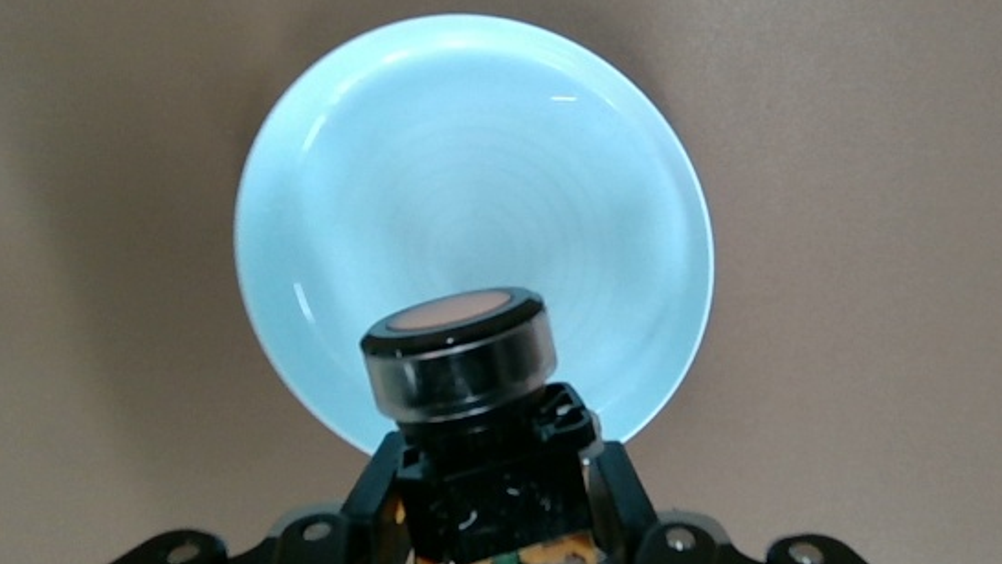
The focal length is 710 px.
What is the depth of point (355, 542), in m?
0.114
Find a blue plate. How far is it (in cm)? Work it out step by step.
Location: (474, 180)
Endpoints: (233, 243), (710, 217)
Size in pixels = sqrt((710 - 233)^2 + (243 - 217)^2) = 478 px
Real size ≈ 18.2 cm
Depth = focal length * real size / size in pixels = 710 * 18.2 / 478 = 27.0 cm
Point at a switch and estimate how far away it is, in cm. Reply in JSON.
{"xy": [485, 436], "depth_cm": 13.2}
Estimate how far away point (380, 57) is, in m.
0.258
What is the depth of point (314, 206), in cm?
28.0
